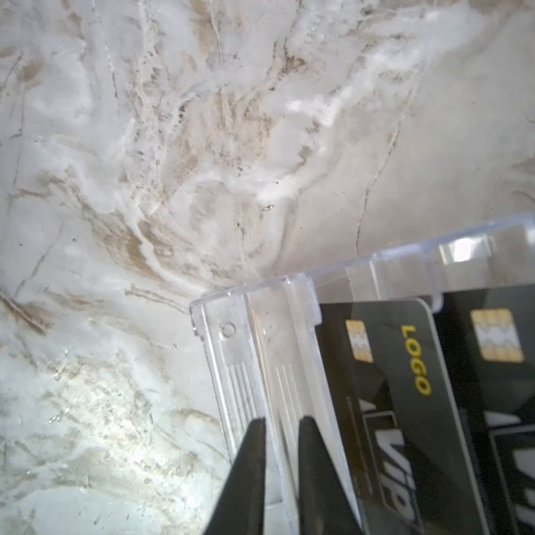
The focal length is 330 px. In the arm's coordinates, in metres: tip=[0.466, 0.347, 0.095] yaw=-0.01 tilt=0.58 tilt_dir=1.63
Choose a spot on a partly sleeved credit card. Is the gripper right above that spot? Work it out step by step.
Partly sleeved credit card: at (513, 404)
Spot straight below the gripper: (290, 374)
Error right in the image ≈ 0.052 m
Error up in the image ≈ 0.016 m (measured parallel to the ground, though from here the point appears below the landing spot)
Image right, in the arm's axes = (cos(yaw), sin(yaw)) = (cos(-0.01), sin(-0.01)) = (1.000, -0.010)
Image up, in the arm's axes = (-sin(yaw), cos(yaw)) = (0.010, 1.000)
Move = error right · image right + error up · image up = 0.052 · (1.000, -0.010) + 0.016 · (0.010, 1.000) = (0.052, 0.015) m
New position = tip + move = (0.466, 0.347) + (0.052, 0.015) = (0.518, 0.362) m
Distance to move = √(0.052² + 0.015²) = 0.054 m
Lined up (within 0.02 m)? 0.054 ≥ 0.02, so no
